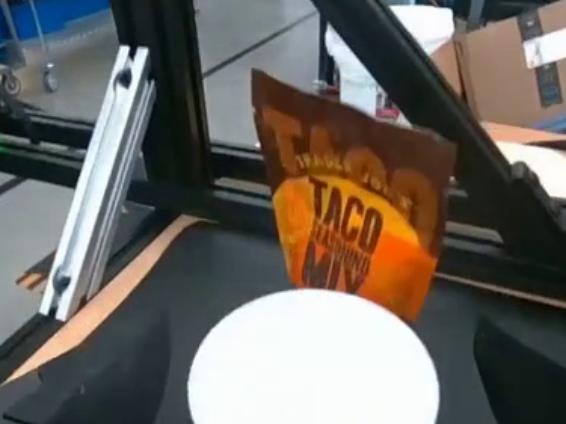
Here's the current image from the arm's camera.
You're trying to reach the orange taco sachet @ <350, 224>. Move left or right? right
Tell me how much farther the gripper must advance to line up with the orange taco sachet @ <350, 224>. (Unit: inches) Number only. 2.9
